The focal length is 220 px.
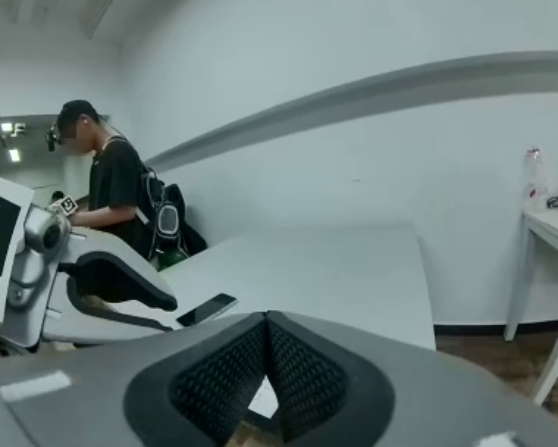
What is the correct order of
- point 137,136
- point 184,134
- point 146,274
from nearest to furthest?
point 146,274, point 184,134, point 137,136

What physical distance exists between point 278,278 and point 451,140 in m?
0.983

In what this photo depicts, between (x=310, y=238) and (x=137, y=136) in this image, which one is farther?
(x=137, y=136)

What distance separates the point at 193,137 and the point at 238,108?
1.584ft

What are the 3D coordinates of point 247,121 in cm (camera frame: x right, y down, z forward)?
(-19.9, -64.7, 131.4)

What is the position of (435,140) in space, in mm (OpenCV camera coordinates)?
(738, -377, 880)

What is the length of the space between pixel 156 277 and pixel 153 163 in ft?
7.368

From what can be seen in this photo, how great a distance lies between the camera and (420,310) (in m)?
0.416

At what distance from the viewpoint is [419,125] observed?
898 millimetres

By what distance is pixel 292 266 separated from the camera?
0.766 m

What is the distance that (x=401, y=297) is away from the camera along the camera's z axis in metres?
0.477

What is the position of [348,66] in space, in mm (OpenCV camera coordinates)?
(337, -735, 886)

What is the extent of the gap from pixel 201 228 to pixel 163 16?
196.7 cm

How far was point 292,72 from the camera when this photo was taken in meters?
1.024

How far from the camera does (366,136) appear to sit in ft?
3.408

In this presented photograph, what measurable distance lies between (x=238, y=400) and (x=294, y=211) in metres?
1.305

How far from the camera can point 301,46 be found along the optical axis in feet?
3.141

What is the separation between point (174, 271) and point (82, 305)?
822mm

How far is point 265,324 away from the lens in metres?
0.103

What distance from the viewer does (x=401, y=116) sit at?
0.926 metres

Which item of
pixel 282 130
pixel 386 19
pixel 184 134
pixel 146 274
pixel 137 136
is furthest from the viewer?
pixel 137 136

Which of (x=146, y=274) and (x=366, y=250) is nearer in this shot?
(x=146, y=274)
